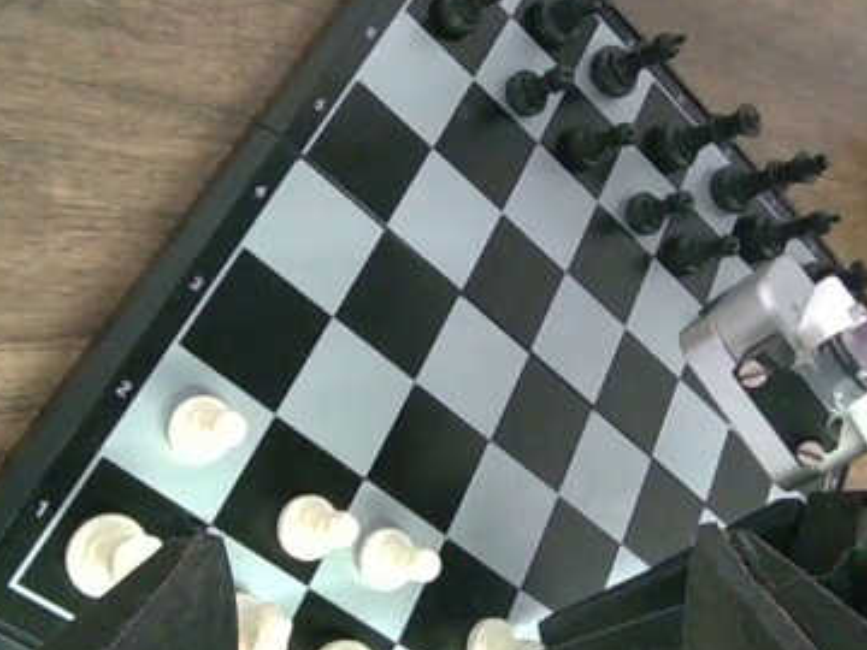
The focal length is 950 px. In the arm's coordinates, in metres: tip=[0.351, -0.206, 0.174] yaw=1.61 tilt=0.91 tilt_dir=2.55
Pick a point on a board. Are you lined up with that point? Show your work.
Board: at (434, 316)
Where the gripper would land, going straight down: (67, 541)
Error right in the image ≈ 0.099 m
Error up in the image ≈ 0.061 m
Image right, in the arm's axes = (cos(yaw), sin(yaw)) = (cos(1.61), sin(1.61)) = (-0.039, 0.999)
Image up, in the arm's axes = (-sin(yaw), cos(yaw)) = (-0.999, -0.039)
Move = error right × image right + error up × image up = 0.099 × (-0.039, 0.999) + 0.061 × (-0.999, -0.039) = (-0.065, 0.097) m
Target = tip + move = (0.351, -0.206) + (-0.065, 0.097) = (0.286, -0.109) m
Distance to move = √((-0.065)² + 0.097²) = 0.117 m
Lined up (within 0.02 m)? 0.117 ≥ 0.02, so no
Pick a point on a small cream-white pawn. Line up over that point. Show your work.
Small cream-white pawn: at (107, 545)
Where the gripper would land, going straight down: (67, 541)
Error right in the image ≈ 0.007 m
Error up in the image ≈ -0.001 m
Image right, in the arm's axes = (cos(yaw), sin(yaw)) = (cos(1.61), sin(1.61)) = (-0.039, 0.999)
Image up, in the arm's axes = (-sin(yaw), cos(yaw)) = (-0.999, -0.039)
Move = error right × image right + error up × image up = 0.007 × (-0.039, 0.999) + (-0.001) × (-0.999, -0.039) = (0.001, 0.007) m
Target = tip + move = (0.351, -0.206) + (0.001, 0.007) = (0.352, -0.199) m
Distance to move = √(0.001² + 0.007²) = 0.007 m
Lined up before the move (within 0.02 m)? 0.007 < 0.02, so yes
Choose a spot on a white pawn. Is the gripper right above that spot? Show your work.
White pawn: at (311, 528)
Where the gripper would land, going straight down: (67, 541)
Error right in the image ≈ 0.057 m
Error up in the image ≈ 0.002 m
Image right, in the arm's axes = (cos(yaw), sin(yaw)) = (cos(1.61), sin(1.61)) = (-0.039, 0.999)
Image up, in the arm's axes = (-sin(yaw), cos(yaw)) = (-0.999, -0.039)
Move = error right × image right + error up × image up = 0.057 × (-0.039, 0.999) + 0.002 × (-0.999, -0.039) = (-0.004, 0.057) m
Target = tip + move = (0.351, -0.206) + (-0.004, 0.057) = (0.347, -0.149) m
Distance to move = √((-0.004)² + 0.057²) = 0.057 m
Lined up (within 0.02 m)? 0.057 ≥ 0.02, so no
